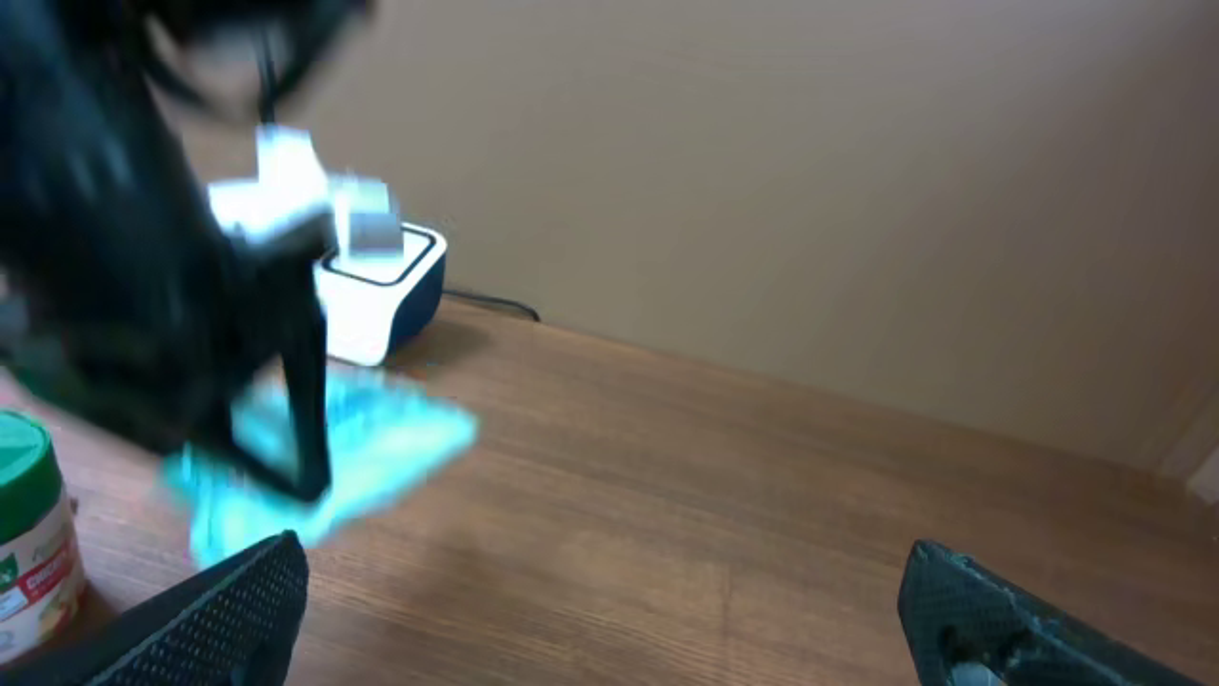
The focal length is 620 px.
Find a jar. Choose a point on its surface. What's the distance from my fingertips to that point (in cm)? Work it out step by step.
Where the fingertips would meet: pixel (602, 567), depth ~ 9.5 cm
Jar: pixel (40, 555), depth ~ 24.1 cm
Forward = object depth - fingertip depth = 24.1 - 9.5 = 14.6 cm
Right of the fingertips ~ -22.2 cm
Down from the fingertips ~ 5.0 cm
Total distance = sqrt(forward**2 + right**2 + down**2) = sqrt(14.6**2 + (-22.2)**2 + 5.0**2) = 27.0 cm
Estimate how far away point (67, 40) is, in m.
0.146
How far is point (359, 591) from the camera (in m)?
0.308
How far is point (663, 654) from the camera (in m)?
0.312
